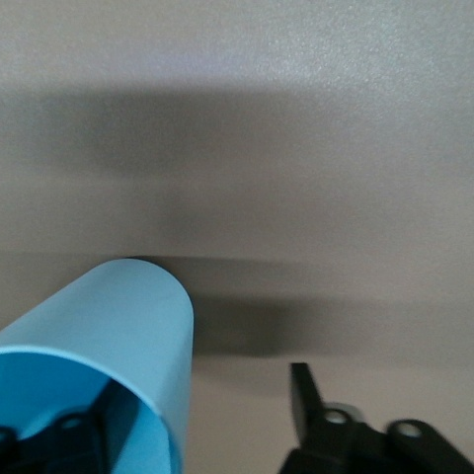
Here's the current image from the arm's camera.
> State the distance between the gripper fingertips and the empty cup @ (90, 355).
~6.8 centimetres
